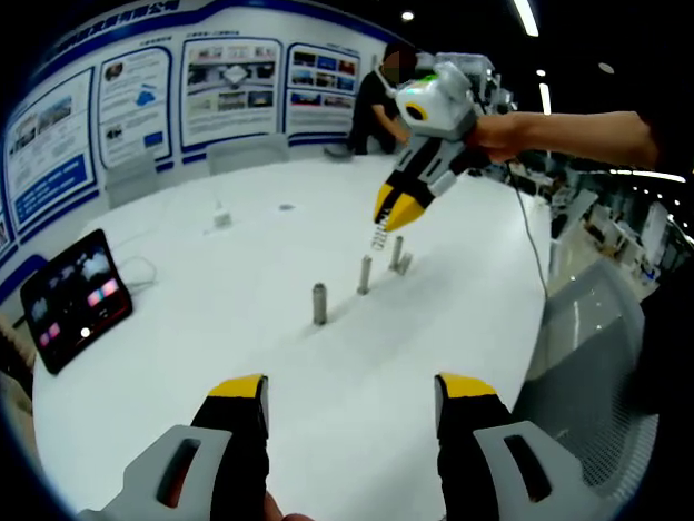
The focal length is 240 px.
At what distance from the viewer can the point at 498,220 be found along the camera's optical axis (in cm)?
67.0

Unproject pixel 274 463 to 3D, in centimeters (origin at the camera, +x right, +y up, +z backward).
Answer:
(-6.2, -17.0, -13.7)

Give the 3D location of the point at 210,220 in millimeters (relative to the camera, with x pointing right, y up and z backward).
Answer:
(-328, 97, -497)

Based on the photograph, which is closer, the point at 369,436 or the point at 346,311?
the point at 369,436

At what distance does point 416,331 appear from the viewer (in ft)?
0.911

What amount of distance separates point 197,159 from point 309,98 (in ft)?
4.182

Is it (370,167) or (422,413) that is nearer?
(422,413)

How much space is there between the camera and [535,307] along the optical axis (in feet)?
1.047

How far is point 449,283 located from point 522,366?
18.3 centimetres

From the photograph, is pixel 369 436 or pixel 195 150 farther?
pixel 195 150

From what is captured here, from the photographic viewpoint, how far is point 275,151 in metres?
1.059

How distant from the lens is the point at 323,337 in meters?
0.261

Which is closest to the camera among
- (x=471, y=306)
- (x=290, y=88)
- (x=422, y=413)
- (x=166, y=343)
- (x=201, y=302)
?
(x=422, y=413)

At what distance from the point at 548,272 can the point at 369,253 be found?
1.511 feet

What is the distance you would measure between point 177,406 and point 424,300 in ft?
1.125

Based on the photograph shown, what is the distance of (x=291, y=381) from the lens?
0.210 metres

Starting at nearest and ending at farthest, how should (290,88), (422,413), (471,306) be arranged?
(422,413)
(471,306)
(290,88)

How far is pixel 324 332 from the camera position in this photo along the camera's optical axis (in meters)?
0.268

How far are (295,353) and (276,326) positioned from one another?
0.046m

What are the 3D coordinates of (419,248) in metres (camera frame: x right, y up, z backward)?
(0.144, 0.024, -0.451)

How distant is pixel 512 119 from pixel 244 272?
438 millimetres

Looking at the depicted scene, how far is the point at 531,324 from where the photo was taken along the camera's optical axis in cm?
28.6

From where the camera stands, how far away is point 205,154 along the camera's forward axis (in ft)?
5.400
